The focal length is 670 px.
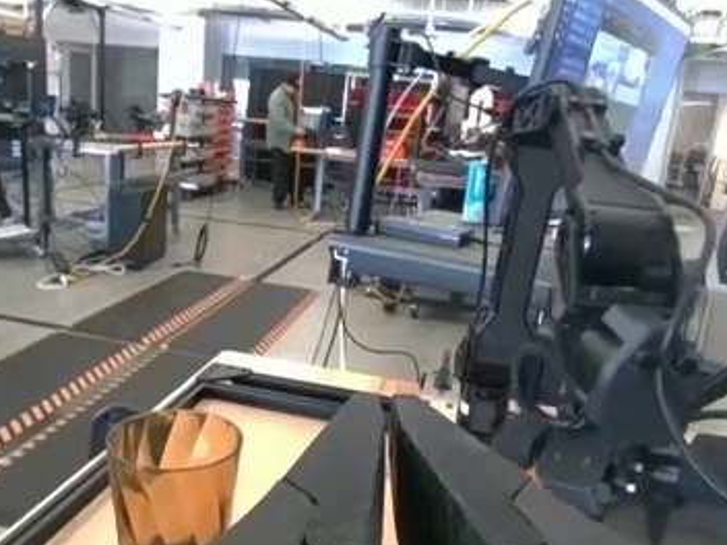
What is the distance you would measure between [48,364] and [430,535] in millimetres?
3171

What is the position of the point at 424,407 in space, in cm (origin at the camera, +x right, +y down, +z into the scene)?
(0.9, 2.0, 9.8)

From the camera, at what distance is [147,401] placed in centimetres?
263.9

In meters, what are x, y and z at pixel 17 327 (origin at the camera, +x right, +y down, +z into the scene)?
(-1.743, 0.275, 3.252)

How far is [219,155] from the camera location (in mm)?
6174

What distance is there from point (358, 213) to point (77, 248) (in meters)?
3.841

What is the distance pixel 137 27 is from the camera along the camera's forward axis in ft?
18.998

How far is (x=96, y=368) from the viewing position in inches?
113.82

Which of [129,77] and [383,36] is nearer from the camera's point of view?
[383,36]

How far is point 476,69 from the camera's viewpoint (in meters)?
1.344

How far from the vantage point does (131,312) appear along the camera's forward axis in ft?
11.832

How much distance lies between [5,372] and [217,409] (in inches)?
92.49

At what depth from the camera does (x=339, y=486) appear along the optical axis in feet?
0.230

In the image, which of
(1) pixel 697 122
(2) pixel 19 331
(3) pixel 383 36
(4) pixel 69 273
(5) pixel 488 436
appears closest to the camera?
(5) pixel 488 436

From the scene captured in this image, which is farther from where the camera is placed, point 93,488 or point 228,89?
point 228,89

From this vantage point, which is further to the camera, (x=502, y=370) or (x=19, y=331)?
(x=19, y=331)

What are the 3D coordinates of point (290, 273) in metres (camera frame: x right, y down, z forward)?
(-0.523, 0.011, 4.715)

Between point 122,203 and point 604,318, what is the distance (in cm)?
460.8

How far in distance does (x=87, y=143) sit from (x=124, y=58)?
1499mm

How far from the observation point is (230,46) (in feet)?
19.541

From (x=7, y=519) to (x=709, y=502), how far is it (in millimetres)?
1979

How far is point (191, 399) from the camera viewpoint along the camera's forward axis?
857mm

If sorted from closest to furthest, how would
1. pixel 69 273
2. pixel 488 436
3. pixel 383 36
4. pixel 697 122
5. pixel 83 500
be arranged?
pixel 83 500 → pixel 488 436 → pixel 383 36 → pixel 69 273 → pixel 697 122
